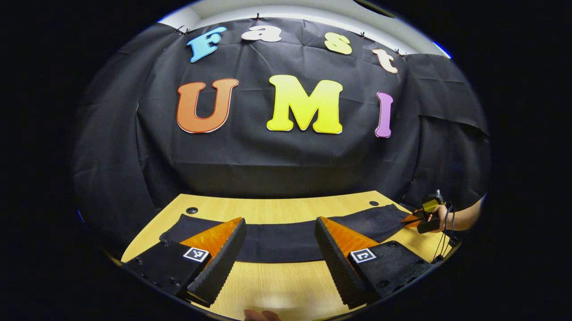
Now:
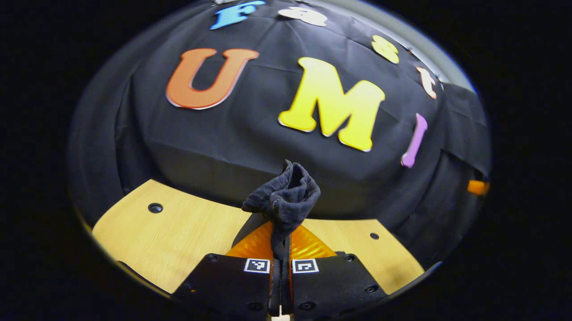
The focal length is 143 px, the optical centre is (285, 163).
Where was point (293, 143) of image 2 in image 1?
[282, 140]
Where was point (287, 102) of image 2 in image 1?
[269, 113]
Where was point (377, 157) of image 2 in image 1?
[350, 135]
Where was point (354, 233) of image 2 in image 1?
[354, 203]
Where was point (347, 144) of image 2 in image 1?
[321, 131]
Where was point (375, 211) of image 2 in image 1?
[371, 182]
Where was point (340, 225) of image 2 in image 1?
[341, 198]
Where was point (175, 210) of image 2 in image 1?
[207, 210]
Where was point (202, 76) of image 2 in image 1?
[202, 106]
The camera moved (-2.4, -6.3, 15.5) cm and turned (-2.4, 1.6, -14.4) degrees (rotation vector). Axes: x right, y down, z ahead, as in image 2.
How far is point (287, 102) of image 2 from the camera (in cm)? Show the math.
Same point in image 1: (269, 113)
Lens distortion: too large to triangulate
Depth by eye ≈ 36.9 cm
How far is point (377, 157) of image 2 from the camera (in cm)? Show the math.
Same point in image 1: (350, 135)
Lens distortion: too large to triangulate
Depth by eye ≈ 46.3 cm
